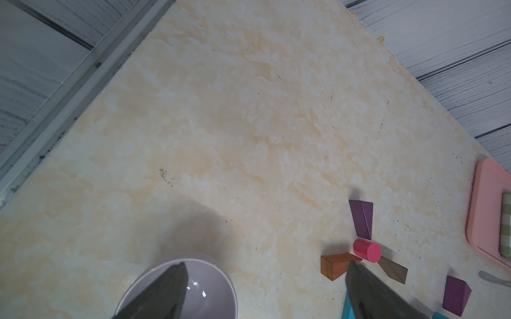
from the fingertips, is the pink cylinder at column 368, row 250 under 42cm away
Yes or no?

Yes

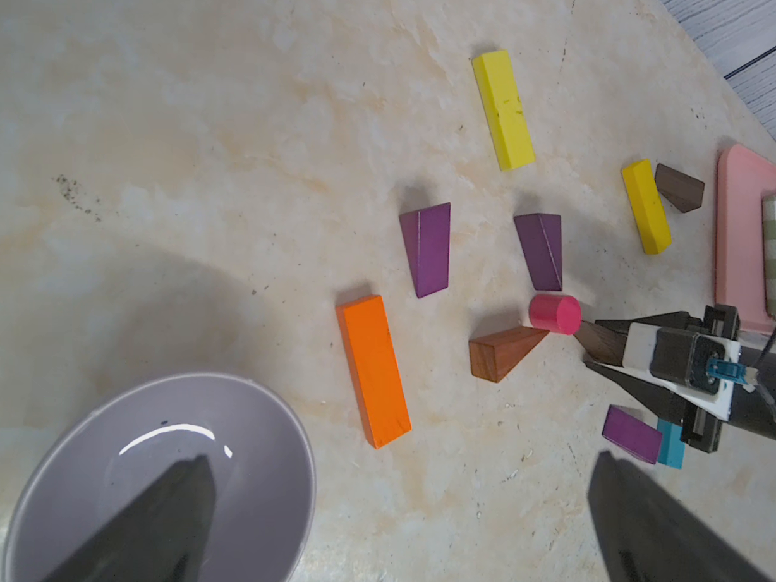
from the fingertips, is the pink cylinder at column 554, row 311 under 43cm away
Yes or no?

Yes

